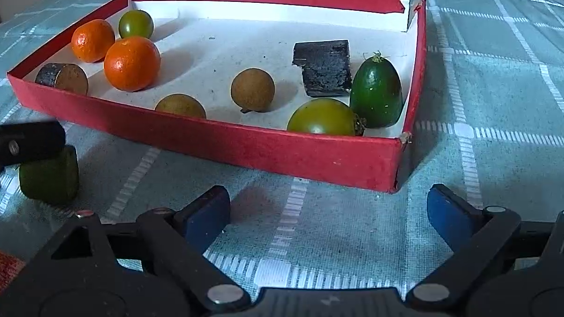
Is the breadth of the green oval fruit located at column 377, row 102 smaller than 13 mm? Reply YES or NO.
NO

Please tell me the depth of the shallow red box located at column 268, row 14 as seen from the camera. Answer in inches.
12.7 in

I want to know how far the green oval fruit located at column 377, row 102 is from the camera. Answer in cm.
19.1 cm

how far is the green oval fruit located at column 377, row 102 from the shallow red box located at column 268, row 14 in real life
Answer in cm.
17.9 cm

